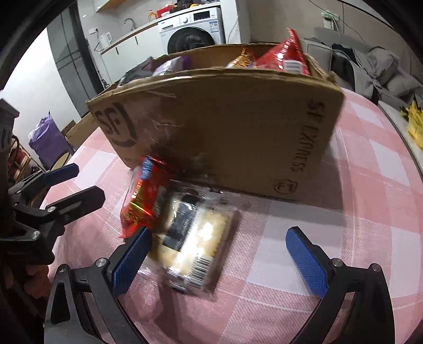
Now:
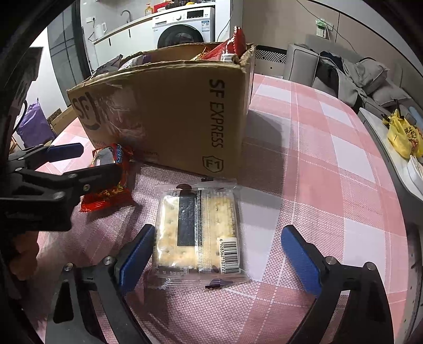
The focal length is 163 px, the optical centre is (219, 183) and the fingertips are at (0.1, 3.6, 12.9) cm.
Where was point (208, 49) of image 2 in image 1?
[247, 51]
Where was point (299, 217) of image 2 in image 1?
[359, 231]
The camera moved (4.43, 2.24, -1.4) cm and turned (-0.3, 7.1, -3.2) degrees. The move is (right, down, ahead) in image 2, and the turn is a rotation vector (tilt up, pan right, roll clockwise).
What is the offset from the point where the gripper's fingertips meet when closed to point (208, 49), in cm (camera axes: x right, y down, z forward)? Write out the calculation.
In image 1: (247, 51)
Lens distortion: too large to triangulate
Depth ~ 18.6 cm
Right of the camera ~ -1.7 cm
Down from the camera ~ -20.6 cm
From the fingertips = (right, down, depth) - fingertips = (-1.7, -20.6, 18.6) - (0.1, 3.6, 12.9) = (-1.8, -24.2, 5.7) cm
Is that point where the fingertips would close? no
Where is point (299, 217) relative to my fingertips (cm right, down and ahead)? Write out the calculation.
In image 1: (359, 231)
Lens distortion: too large to triangulate
Depth ~ 14.5 cm
Right of the camera ~ 8.0 cm
Down from the camera ~ 3.4 cm
From the fingertips = (right, down, depth) - fingertips = (8.0, 3.4, 14.5) - (0.1, 3.6, 12.9) = (7.9, -0.2, 1.6) cm
Is that point where the fingertips would close? no
